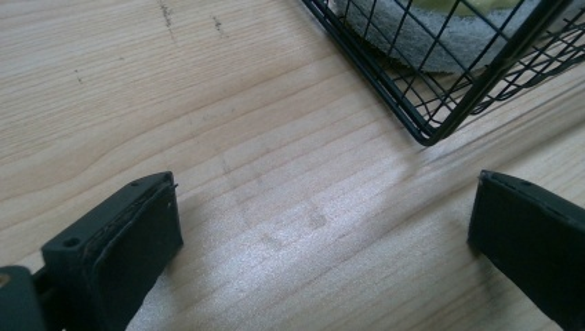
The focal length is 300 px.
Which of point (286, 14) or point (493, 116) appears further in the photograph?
point (286, 14)

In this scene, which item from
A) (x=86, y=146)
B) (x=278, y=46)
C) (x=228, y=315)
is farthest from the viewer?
(x=278, y=46)

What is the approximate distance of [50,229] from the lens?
100 millimetres

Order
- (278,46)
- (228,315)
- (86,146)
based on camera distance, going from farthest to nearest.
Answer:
(278,46), (86,146), (228,315)

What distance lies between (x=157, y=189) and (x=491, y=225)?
8.9 centimetres

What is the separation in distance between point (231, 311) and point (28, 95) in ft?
0.398

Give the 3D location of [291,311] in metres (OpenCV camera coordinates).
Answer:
(0.000, 0.044, 0.090)

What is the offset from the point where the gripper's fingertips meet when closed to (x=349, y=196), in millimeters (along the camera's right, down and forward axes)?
(10, 3, -8)

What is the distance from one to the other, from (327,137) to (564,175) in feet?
0.287

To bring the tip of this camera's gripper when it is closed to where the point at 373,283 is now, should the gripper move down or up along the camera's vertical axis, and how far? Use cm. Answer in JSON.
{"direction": "down", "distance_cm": 2.9}

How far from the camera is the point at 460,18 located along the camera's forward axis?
0.335 feet

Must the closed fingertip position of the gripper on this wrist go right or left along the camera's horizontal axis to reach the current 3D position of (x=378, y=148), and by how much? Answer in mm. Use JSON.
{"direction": "right", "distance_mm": 23}

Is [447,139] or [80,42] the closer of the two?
[447,139]

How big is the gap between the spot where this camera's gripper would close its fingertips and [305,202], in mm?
12

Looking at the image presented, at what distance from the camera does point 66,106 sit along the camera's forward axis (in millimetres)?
121

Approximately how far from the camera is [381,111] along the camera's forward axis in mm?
121

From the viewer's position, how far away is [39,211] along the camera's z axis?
0.102 m

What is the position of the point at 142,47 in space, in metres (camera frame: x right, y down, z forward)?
(-0.068, -0.054, 0.135)

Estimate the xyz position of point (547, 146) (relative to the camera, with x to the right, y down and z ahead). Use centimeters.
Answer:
(9.7, -0.7, 11.3)

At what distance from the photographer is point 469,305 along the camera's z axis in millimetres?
90

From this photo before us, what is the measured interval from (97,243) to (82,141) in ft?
0.252

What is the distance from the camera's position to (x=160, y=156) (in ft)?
0.367

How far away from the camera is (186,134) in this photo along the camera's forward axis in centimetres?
11.6

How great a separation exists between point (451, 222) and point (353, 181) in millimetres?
35

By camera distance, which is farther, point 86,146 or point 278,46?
point 278,46

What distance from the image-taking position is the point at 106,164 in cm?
11.0

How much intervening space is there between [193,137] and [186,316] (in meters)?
0.062
